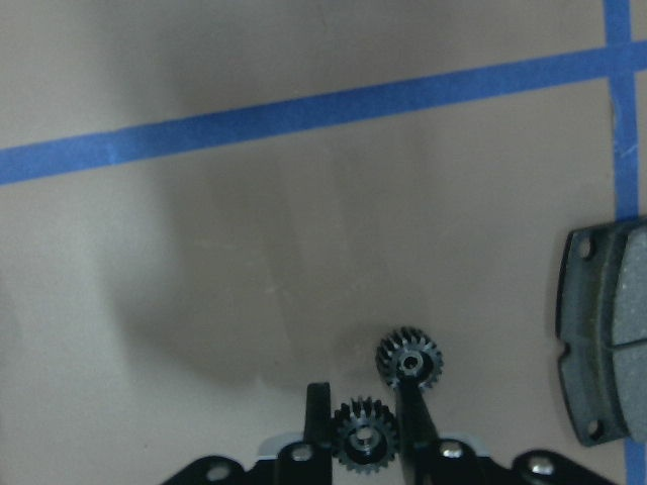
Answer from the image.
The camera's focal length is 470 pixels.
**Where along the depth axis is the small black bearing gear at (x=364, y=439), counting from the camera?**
15.2 cm

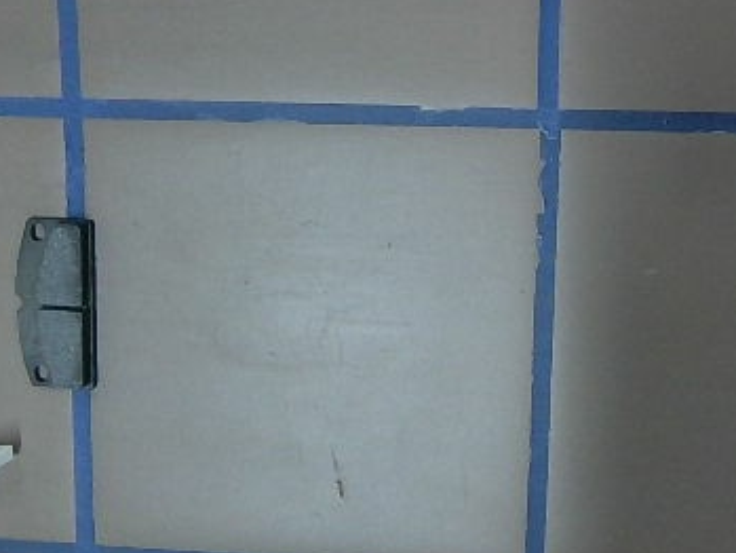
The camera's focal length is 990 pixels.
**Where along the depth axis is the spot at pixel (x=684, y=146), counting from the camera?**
45.4 cm

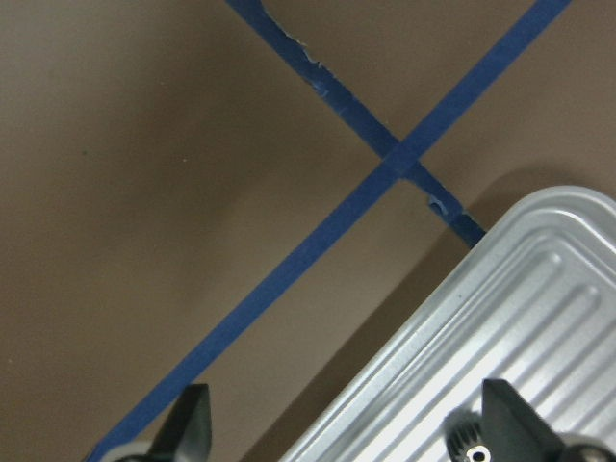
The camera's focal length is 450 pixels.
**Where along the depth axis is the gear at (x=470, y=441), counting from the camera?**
17.8 cm

